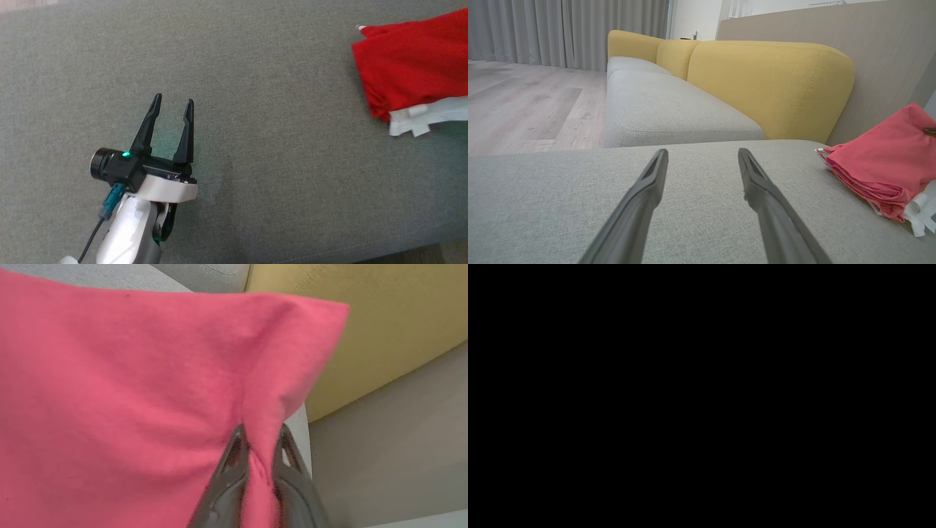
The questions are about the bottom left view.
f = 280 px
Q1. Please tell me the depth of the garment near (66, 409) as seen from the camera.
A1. About 0.118m.

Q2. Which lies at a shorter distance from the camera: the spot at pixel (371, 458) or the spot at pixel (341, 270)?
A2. The spot at pixel (341, 270).

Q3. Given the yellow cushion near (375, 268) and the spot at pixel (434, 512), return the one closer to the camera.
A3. The yellow cushion near (375, 268).

